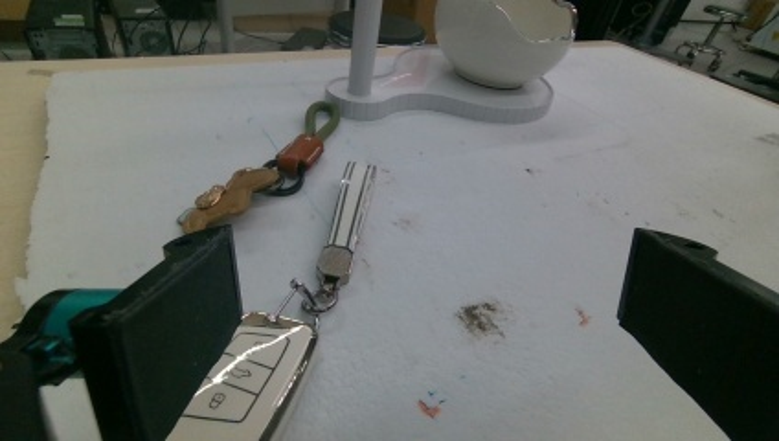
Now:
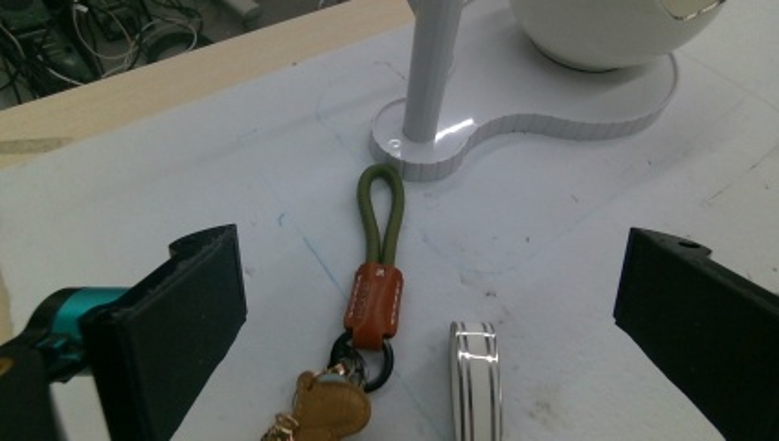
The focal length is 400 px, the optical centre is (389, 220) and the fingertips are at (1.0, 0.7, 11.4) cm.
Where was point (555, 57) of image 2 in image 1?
[467, 76]
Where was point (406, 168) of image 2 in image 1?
[345, 108]
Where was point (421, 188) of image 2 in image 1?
[353, 122]
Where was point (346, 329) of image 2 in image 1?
[275, 160]
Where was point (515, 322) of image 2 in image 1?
[398, 184]
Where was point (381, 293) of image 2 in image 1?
[305, 146]
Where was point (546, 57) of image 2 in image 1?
[462, 78]
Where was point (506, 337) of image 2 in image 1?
[388, 189]
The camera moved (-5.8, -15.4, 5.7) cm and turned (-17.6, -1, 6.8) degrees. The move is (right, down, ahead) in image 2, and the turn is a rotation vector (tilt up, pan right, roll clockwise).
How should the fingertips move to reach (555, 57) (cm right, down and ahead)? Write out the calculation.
Same point in image 1: (467, 76)
Lens distortion: small
Corrected for the turn = (467, 76) rotated by (17.6, 1, -6.8) degrees = (460, -98)
Parallax in y = -98 − 57 = -155 px
Pixels from centre = -98 − 220 = -318 px
Depth = (focal length × move down − pixels from centre × move ahead) / parallax = (400 × (-15.4) − (-318) × 5.7) / (-155) = (-6160 − (-1812.6)) / (-155) = -4347.4 / (-155) = 28.0 cm
Right of the camera = (x − centre x) × depth / focal length = (555 − 389) × 28.0 / 400 = 11.6 cm
Down from the camera = (y − centre y) × depth / focal length = (57 − 220) × 28.0 / 400 = -11.4 cm
From the fingertips = (right, down, depth) − fingertips = (11.6, -11.4, 28.0) − (1.0, 0.7, 11.4) = (10.6, -12.1, 16.6) cm
Between the fingers? no
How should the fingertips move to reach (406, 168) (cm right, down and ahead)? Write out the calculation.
Same point in image 1: (345, 108)
Lens distortion: small
Corrected for the turn = (345, 108) rotated by (17.6, 1, -6.8) degrees = (323, -34)
Parallax in y = -34 − 168 = -202 px
Pixels from centre = -34 − 220 = -254 px
Depth = (focal length × move down − pixels from centre × move ahead) / parallax = (400 × (-15.4) − (-254) × 5.7) / (-202) = (-6160 − (-1447.8)) / (-202) = -4712.2 / (-202) = 23.3 cm
Right of the camera = (x − centre x) × depth / focal length = (406 − 389) × 23.3 / 400 = 1.0 cm
Down from the camera = (y − centre y) × depth / focal length = (168 − 220) × 23.3 / 400 = -3.0 cm
From the fingertips = (right, down, depth) − fingertips = (1.0, -3.0, 23.3) − (1.0, 0.7, 11.4) = (0.0, -3.7, 11.9) cm
Between the fingers? no
